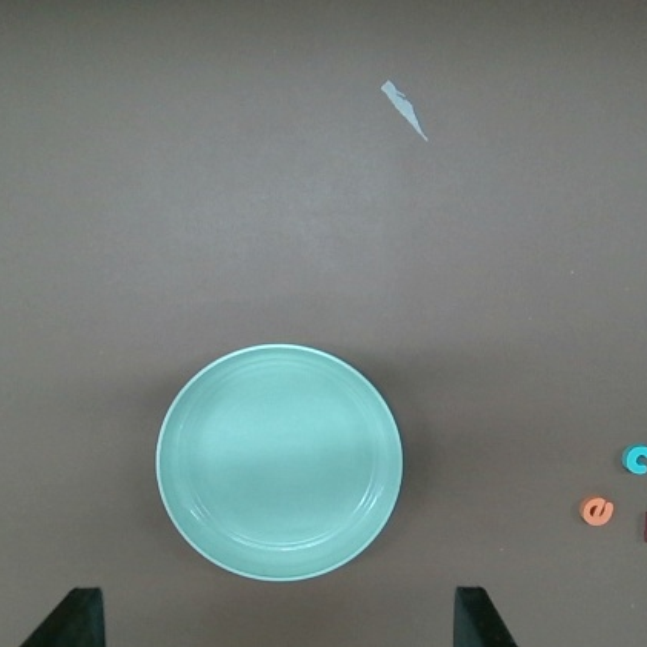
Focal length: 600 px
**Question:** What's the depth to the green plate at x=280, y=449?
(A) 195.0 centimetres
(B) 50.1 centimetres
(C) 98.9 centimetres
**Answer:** B

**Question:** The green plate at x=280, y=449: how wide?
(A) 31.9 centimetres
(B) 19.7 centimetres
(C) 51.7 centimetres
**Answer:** B

